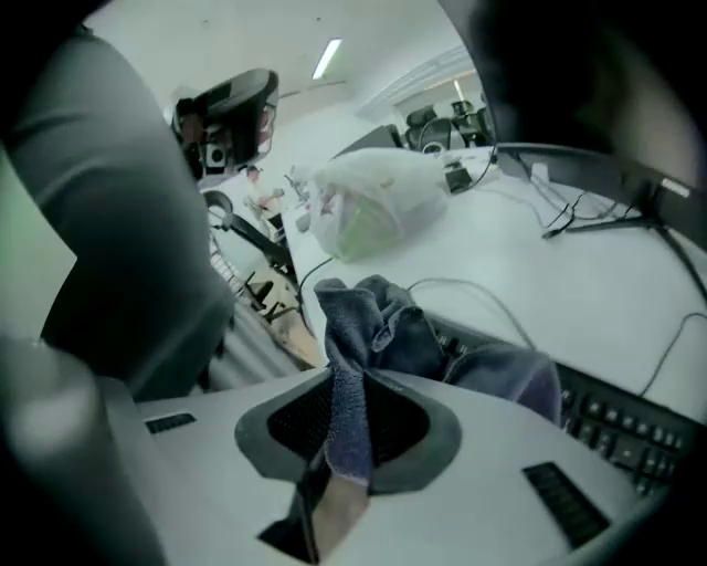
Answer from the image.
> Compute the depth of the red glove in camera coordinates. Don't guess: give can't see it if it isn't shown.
can't see it
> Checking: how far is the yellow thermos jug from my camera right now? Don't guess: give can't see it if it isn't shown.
can't see it
